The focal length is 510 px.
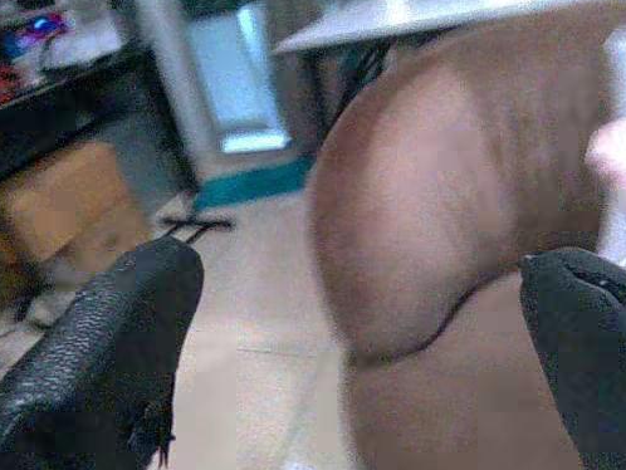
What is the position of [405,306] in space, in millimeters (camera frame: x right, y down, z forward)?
(123, 94, 681)

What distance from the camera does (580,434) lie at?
80 mm

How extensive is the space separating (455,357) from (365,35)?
2.126 feet

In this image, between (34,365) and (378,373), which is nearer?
(34,365)

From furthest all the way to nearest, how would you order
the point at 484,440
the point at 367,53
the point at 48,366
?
1. the point at 367,53
2. the point at 484,440
3. the point at 48,366

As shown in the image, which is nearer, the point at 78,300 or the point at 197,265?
the point at 78,300

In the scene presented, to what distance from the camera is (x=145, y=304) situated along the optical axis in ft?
0.231

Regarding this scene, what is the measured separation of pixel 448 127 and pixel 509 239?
203mm

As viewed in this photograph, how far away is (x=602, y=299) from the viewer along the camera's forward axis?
0.076 m

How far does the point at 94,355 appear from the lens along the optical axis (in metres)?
0.065

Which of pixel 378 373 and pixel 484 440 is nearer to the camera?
pixel 484 440

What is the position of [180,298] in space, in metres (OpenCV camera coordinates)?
(-0.023, 0.011, 0.091)

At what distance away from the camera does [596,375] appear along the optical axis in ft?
0.245

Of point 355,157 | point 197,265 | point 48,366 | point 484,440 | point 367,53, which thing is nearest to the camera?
point 48,366

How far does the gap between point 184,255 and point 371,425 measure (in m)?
0.607

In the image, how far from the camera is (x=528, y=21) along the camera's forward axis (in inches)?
31.35

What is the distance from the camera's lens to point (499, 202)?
0.779m

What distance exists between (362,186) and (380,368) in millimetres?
253

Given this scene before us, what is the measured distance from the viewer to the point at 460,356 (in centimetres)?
67.8

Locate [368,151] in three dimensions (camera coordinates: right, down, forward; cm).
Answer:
(7.7, -11.4, 70.1)

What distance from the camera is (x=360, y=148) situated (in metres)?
0.707
